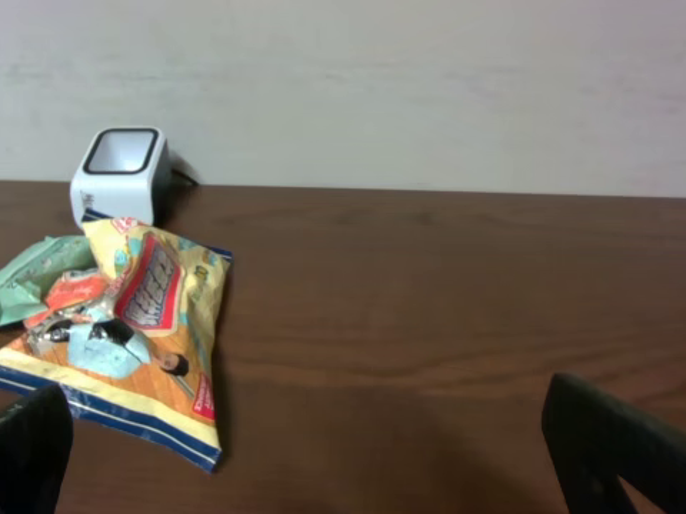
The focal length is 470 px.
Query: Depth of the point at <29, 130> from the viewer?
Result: 57.3 cm
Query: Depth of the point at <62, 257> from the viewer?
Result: 36.9 cm
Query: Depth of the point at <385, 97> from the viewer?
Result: 55.6 cm
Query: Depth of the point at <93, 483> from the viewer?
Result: 24.8 cm
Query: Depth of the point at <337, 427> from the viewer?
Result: 28.9 cm
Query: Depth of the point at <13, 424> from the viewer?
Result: 7.2 cm
